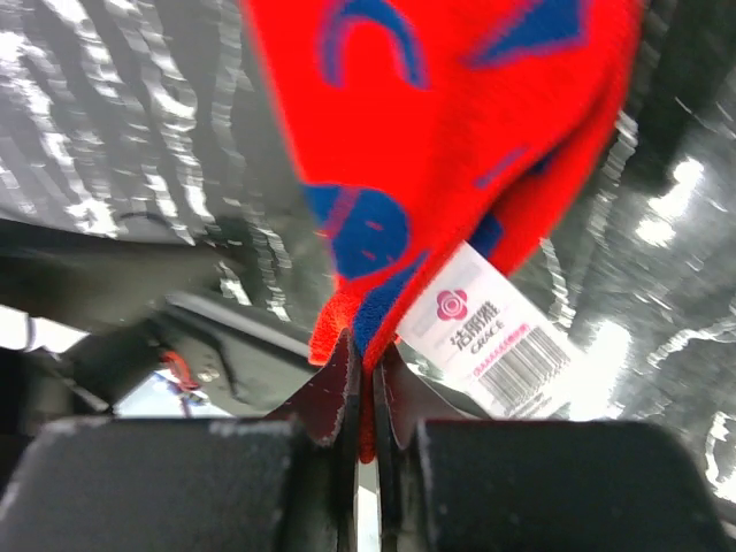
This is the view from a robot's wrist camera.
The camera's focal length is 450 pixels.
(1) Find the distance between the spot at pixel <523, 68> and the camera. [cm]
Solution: 13.3 cm
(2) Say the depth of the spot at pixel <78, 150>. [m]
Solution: 0.304 m
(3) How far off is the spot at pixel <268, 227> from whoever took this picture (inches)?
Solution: 9.7 in
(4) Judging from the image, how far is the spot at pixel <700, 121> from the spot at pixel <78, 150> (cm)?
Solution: 34.6 cm
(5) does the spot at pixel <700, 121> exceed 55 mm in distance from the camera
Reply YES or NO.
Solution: YES
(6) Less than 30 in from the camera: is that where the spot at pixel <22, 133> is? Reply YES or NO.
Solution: YES
